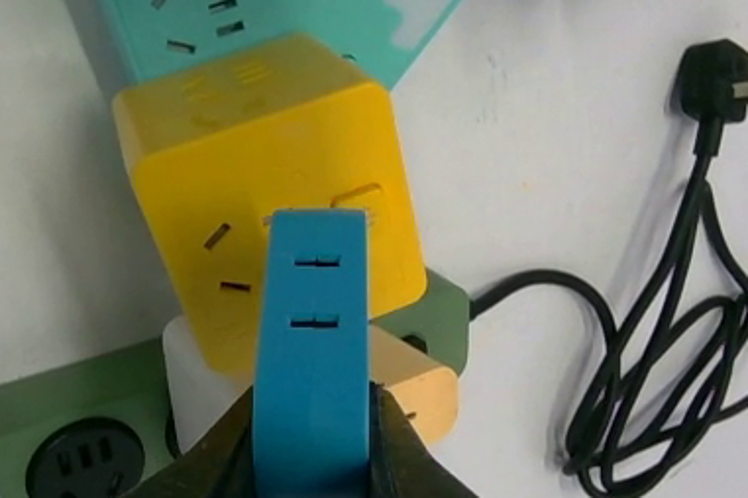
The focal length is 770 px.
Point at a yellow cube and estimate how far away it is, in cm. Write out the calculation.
Location: (267, 128)
Opposite edges: (155, 240), (401, 158)
Span in the image = sqrt((401 - 155)^2 + (240 - 158)^2) = 259 px
Actual span ≈ 5.8 cm
Distance = focal length * actual span / span in the image = 770 * 5.8 / 259 = 17.2 cm
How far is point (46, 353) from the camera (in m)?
0.250
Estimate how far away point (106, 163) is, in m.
0.237
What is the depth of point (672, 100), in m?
0.373
